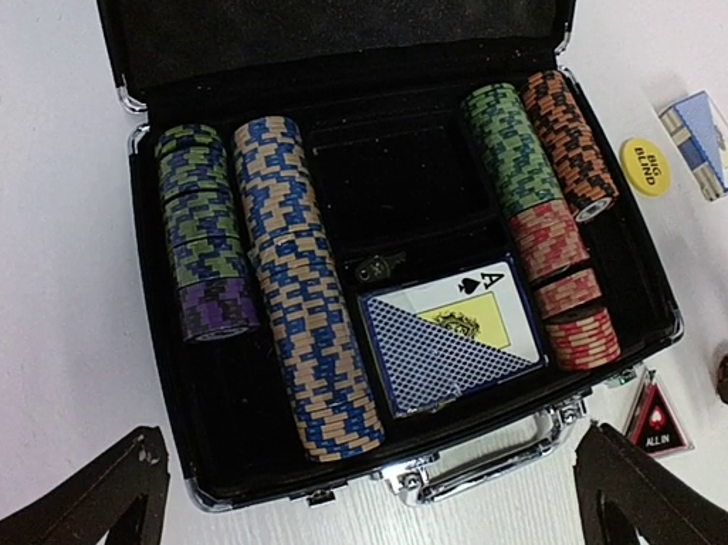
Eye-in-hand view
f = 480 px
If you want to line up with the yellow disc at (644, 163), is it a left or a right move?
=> That's right.
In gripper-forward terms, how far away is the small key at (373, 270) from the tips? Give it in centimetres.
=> 17.0 centimetres from the fingertips.
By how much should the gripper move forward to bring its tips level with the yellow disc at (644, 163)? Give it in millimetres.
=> 266 millimetres more.
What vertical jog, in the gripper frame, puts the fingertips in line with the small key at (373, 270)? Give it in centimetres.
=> Move 5.7 centimetres down.
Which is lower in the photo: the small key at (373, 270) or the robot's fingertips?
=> The robot's fingertips are lower in the photo.
